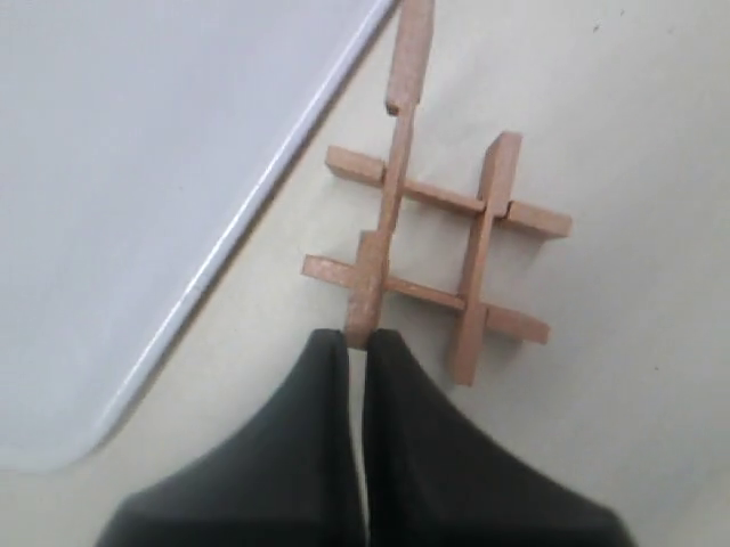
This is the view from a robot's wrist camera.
Give me the range from the camera to the puzzle seen at 483,244. In centimeters, please. Round it. 17 centimeters
distance camera the point at 575,100
In centimeters, please. Round it. 18 centimeters
Estimate how far from the lens the point at 34,418 is. In centimeters, please. Round it. 19 centimeters
Next, the distance between the puzzle seen at 483,244 and the point at 696,370. In centimeters, please. Round it. 8 centimeters
